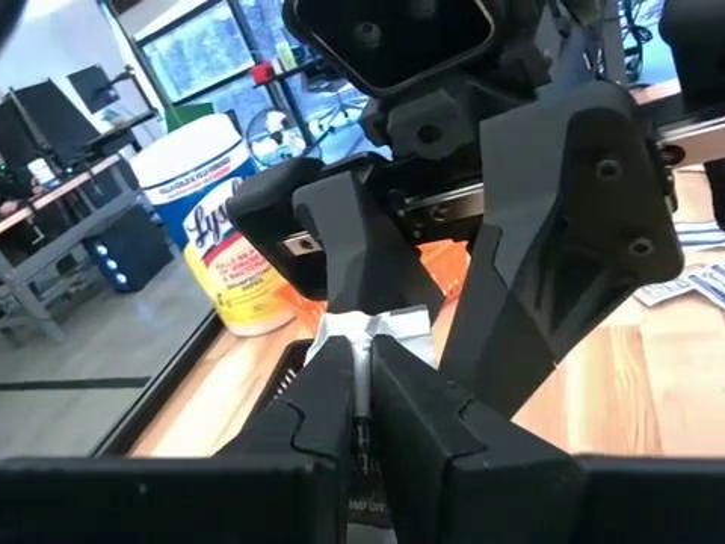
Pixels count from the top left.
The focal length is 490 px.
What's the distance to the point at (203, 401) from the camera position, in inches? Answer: 17.8
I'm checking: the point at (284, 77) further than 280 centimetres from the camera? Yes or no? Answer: Yes
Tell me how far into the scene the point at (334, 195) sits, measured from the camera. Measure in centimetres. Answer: 15.6
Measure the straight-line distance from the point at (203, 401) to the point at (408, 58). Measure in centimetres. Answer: 39.7
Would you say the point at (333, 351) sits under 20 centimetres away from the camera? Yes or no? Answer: Yes
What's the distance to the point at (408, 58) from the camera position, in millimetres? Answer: 142
